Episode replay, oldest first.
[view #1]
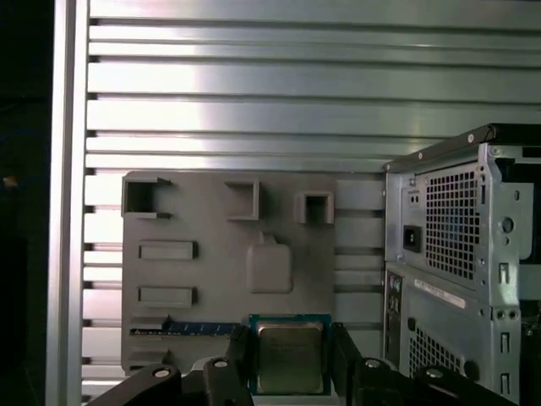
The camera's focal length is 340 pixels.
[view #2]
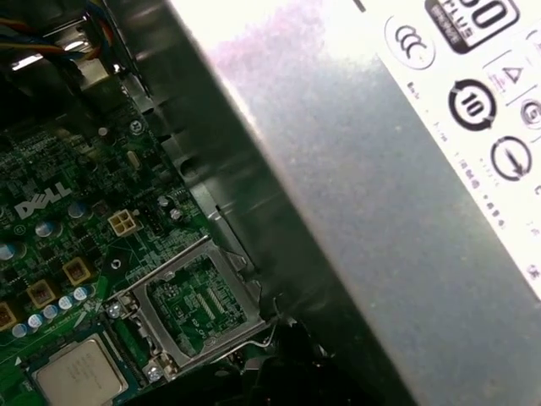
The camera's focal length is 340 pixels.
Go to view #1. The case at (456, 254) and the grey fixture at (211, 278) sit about 22.5 centimetres from each other.
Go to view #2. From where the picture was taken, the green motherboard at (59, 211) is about 16.6 centimetres away.
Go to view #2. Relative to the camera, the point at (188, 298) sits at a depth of 17.0 centimetres.
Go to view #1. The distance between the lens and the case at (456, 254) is 24.3 centimetres.
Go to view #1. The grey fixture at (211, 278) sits 34.4 centimetres from the camera.
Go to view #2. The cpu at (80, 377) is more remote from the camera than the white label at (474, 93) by 11.1 centimetres.
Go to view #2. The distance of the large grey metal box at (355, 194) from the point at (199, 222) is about 14.4 centimetres.
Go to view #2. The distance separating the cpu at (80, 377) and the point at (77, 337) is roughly 1.7 centimetres.
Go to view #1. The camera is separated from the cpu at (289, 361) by 14.5 centimetres.
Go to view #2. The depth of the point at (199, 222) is 17.5 centimetres.
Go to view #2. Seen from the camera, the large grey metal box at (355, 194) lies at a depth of 3.9 centimetres.
